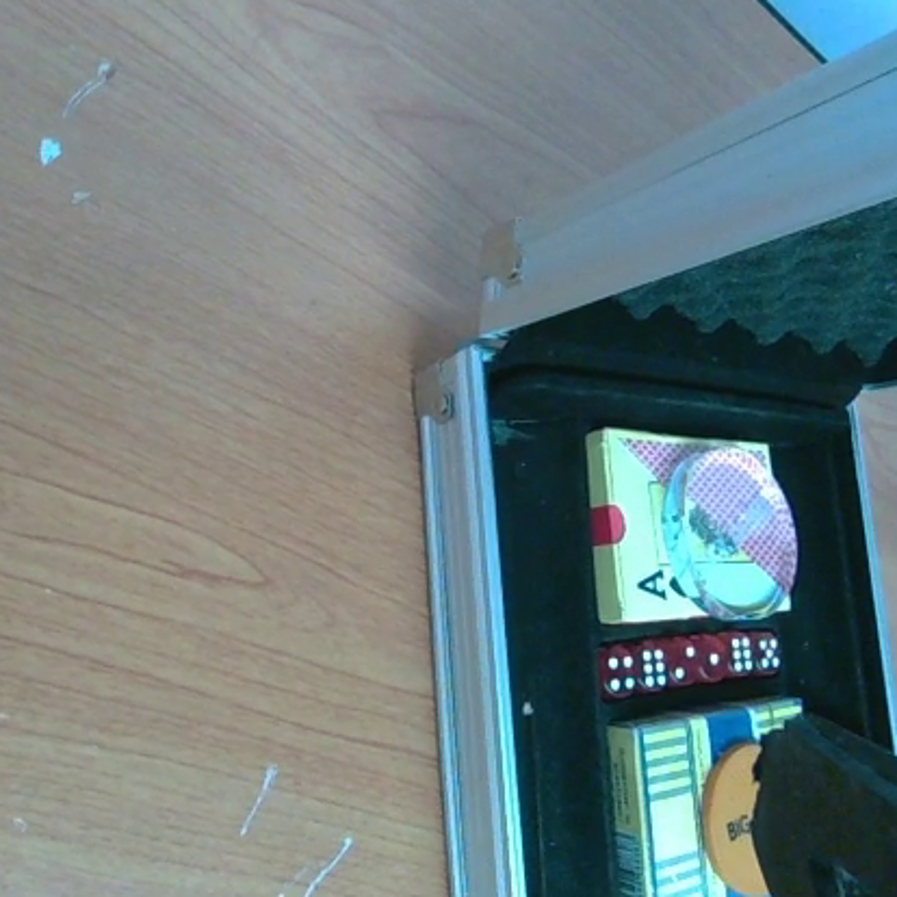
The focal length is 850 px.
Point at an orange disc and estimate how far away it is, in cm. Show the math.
Pixel: (731, 789)
Opposite edges: (729, 751), (737, 892)
Apparent size = √((737 - 729)² + (892 - 751)²) = 141 px
Real size ≈ 4.5 cm
Depth = focal length × real size / apparent size = 850 × 4.5 / 141 = 27.1 cm
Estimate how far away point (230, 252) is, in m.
0.26
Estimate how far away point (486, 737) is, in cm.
24.6
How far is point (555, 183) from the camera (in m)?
0.34
